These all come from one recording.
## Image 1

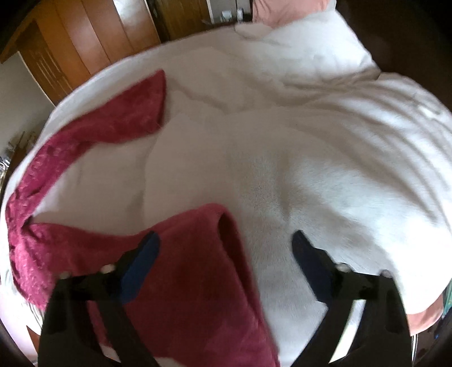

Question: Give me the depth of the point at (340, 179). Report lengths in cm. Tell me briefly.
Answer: Close to 12.6 centimetres.

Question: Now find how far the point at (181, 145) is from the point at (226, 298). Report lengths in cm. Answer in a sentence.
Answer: My estimate is 17.7 centimetres.

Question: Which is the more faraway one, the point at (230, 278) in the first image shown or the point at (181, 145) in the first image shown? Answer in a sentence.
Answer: It's the point at (181, 145) in the first image shown.

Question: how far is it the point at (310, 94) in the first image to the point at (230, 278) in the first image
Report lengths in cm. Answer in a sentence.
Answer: They're about 29.9 centimetres apart.

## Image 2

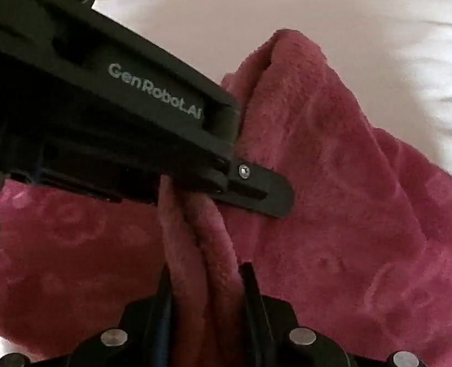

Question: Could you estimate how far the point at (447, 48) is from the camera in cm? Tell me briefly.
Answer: Roughly 41.8 centimetres from the viewpoint.

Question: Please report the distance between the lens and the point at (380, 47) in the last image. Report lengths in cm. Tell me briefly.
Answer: Around 42.6 centimetres.

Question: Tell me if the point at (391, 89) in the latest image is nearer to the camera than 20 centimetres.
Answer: no

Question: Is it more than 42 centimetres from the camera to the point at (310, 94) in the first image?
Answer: no

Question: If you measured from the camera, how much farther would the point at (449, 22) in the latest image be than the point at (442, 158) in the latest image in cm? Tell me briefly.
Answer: About 11.8 centimetres.

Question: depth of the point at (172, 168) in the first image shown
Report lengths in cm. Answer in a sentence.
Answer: The depth is 20.1 centimetres.

